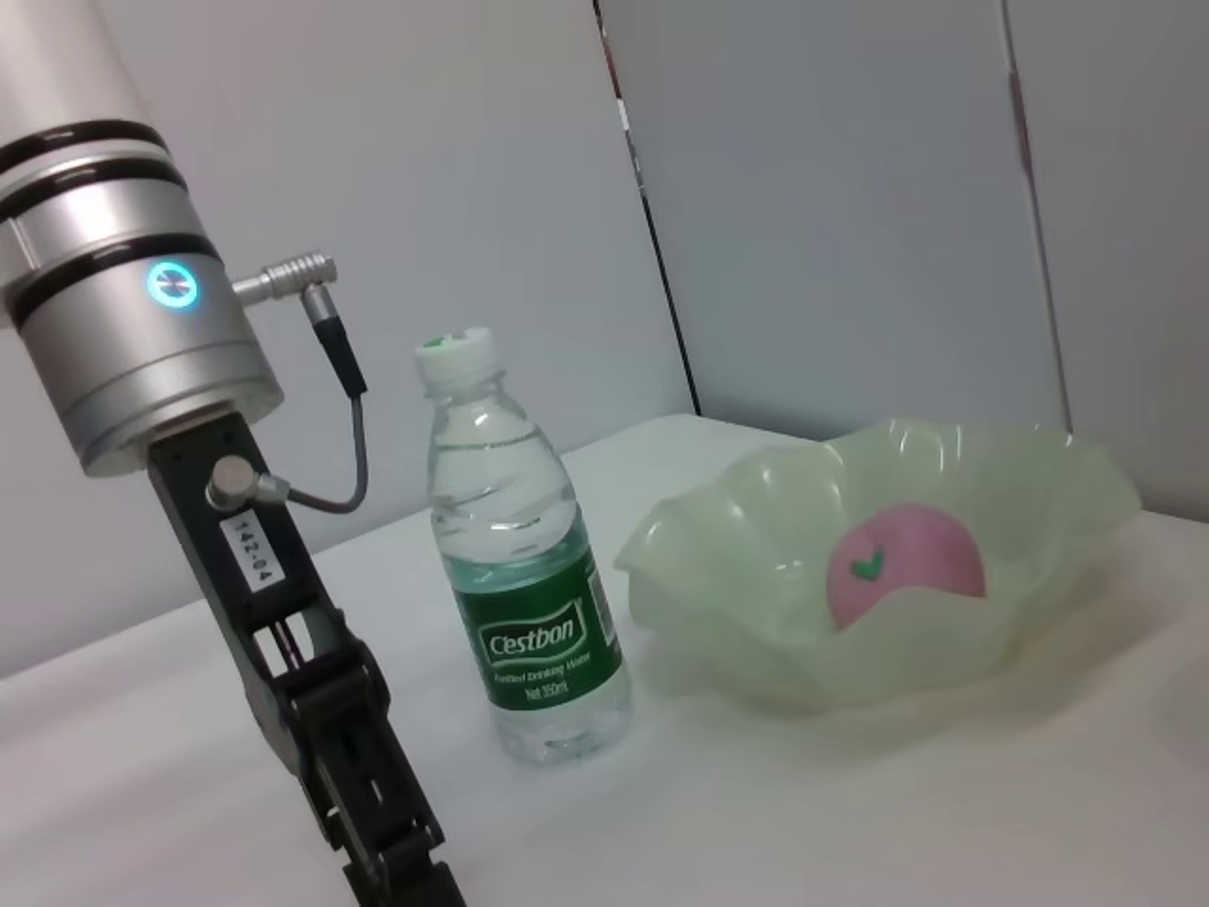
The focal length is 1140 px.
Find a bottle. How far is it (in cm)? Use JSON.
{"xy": [522, 588], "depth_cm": 44.4}
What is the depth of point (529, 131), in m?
0.858
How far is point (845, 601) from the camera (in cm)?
48.2
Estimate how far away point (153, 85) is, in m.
0.749
